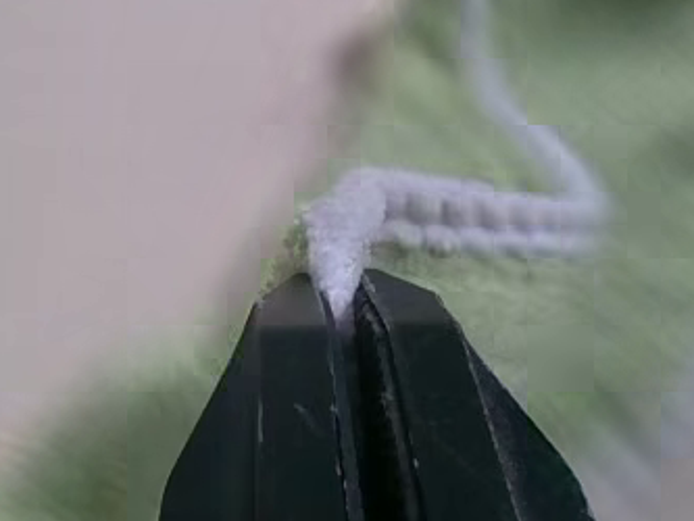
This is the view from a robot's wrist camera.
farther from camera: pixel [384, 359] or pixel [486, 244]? pixel [486, 244]
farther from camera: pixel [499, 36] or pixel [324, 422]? pixel [499, 36]
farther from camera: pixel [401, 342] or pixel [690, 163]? pixel [690, 163]
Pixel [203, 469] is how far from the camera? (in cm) roughly 6.6 centimetres
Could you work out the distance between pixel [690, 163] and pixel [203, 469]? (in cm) roughly 17.6 centimetres
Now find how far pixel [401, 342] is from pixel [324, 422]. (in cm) roughly 1.2 centimetres
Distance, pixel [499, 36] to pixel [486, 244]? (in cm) roughly 10.8 centimetres
